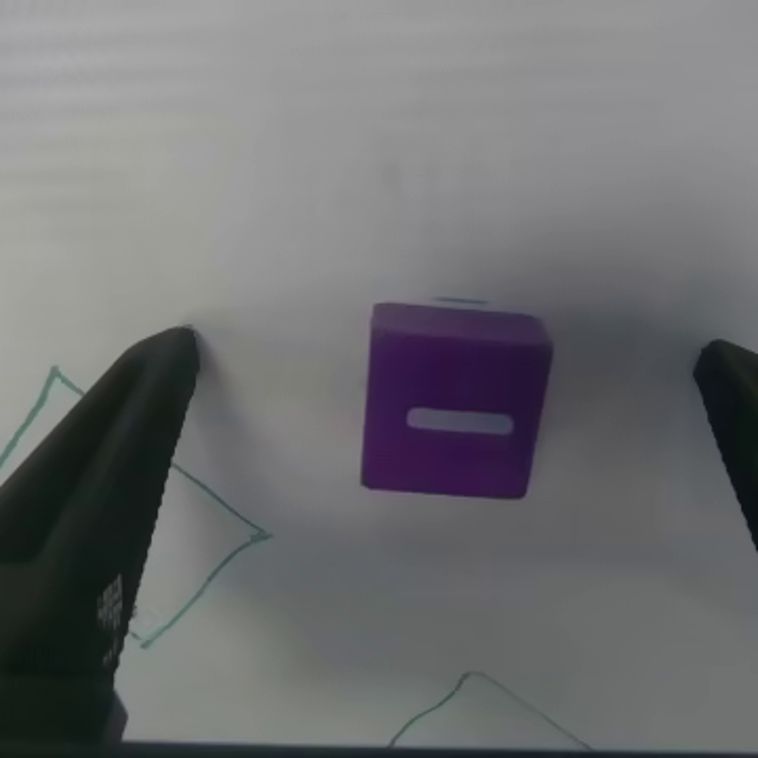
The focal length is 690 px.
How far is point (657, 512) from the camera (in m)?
0.140
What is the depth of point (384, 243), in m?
0.117
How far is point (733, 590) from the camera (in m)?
0.148
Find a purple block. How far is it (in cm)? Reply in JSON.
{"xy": [462, 361], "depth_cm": 10.9}
